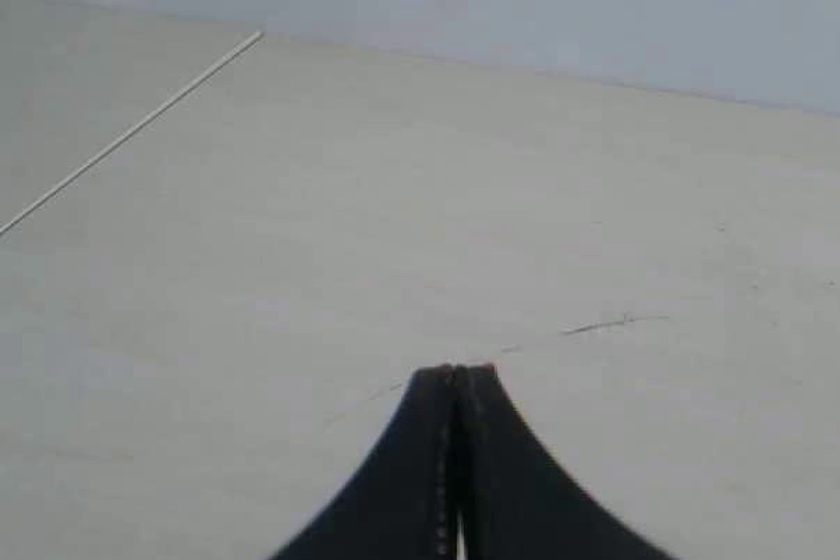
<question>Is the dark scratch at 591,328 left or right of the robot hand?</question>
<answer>right</answer>
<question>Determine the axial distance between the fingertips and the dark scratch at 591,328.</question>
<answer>about 9.4 inches</answer>
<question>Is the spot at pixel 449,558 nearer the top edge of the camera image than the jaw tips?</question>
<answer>no</answer>
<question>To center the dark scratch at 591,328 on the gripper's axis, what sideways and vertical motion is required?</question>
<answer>3.2 inches to the right and 4.4 inches down</answer>
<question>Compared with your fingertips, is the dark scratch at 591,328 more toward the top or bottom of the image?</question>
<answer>top</answer>
